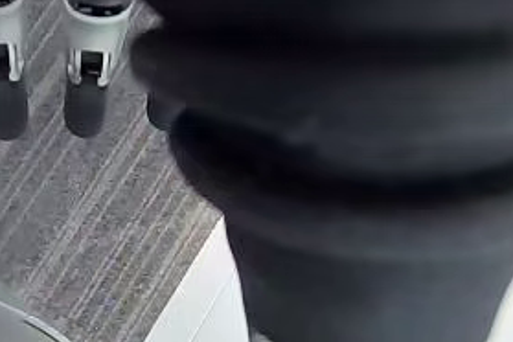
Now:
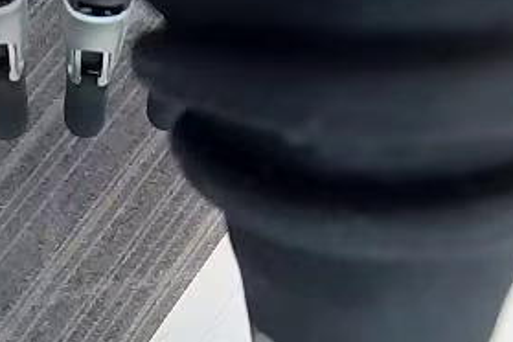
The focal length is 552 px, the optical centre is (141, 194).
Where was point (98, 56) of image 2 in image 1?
on the gripper
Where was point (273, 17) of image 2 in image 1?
on the gripper
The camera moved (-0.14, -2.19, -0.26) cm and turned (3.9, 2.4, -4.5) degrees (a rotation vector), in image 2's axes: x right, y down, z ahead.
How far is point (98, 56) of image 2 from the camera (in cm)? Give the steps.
In image 1: it moves with the camera, so can't triangulate
Depth ≈ 19.4 cm
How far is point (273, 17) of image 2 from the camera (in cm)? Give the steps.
In image 1: it moves with the camera, so can't triangulate
Depth ≈ 6.2 cm
